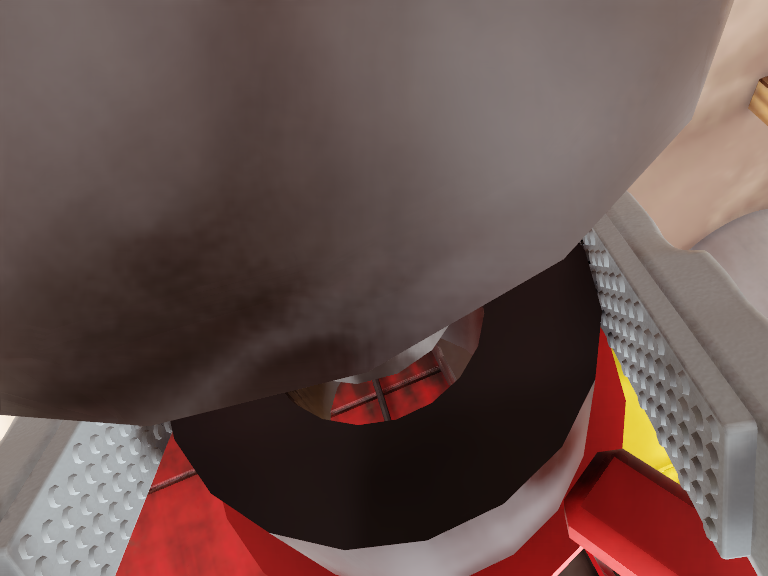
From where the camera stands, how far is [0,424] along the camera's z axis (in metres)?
1.232

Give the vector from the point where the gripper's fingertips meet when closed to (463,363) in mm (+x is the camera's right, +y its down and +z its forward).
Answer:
(151, 144, 1113)

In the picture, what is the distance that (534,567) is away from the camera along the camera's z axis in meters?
0.138

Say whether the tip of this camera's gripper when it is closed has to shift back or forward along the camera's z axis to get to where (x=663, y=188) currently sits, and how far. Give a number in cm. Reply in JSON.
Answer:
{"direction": "forward", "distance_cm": 129.8}

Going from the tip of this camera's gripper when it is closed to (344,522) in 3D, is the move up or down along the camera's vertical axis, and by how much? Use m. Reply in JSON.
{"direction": "down", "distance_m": 0.041}

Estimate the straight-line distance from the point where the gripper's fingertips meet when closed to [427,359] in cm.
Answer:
126.4

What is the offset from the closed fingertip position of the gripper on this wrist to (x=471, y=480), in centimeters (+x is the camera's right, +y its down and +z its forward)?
(1.6, 3.4, -3.8)

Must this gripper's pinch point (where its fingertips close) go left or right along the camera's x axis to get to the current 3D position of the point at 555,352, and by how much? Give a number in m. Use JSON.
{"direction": "right", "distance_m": 0.032}

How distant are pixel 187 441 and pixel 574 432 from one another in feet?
0.224

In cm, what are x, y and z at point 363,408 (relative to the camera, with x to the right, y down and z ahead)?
(-4.1, 24.2, 135.8)

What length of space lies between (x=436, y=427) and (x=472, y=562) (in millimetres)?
35

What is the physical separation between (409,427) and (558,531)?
0.049 m

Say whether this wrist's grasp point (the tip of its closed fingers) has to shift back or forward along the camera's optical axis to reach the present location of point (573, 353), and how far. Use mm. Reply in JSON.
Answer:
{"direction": "back", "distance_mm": 30}

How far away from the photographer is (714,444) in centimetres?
7.7

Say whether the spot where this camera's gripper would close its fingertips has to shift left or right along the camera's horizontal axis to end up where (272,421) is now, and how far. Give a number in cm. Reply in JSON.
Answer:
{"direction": "left", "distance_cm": 1.8}

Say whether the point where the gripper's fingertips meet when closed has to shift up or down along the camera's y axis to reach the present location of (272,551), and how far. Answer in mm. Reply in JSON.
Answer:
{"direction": "down", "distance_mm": 62}

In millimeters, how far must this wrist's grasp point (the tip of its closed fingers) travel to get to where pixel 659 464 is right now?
1735

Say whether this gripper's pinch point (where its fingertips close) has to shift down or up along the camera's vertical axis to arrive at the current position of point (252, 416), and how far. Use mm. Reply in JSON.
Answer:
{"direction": "down", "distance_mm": 26}

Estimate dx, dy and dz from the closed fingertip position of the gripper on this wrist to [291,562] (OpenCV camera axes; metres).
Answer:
(-0.018, 0.063, 0.002)

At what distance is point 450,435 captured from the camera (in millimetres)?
113
